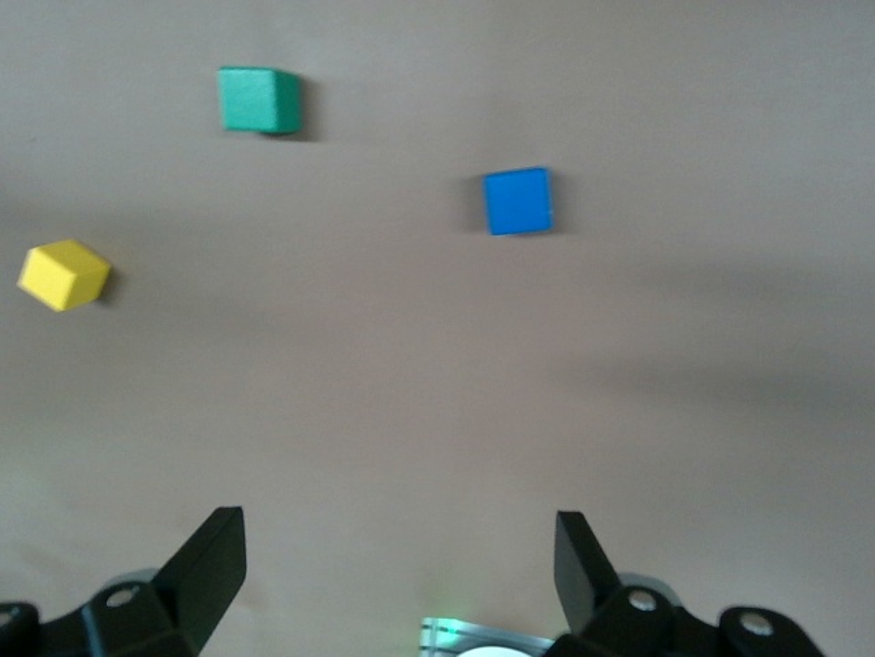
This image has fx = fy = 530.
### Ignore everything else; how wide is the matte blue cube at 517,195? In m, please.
0.052 m

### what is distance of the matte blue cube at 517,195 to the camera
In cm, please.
42.9 cm

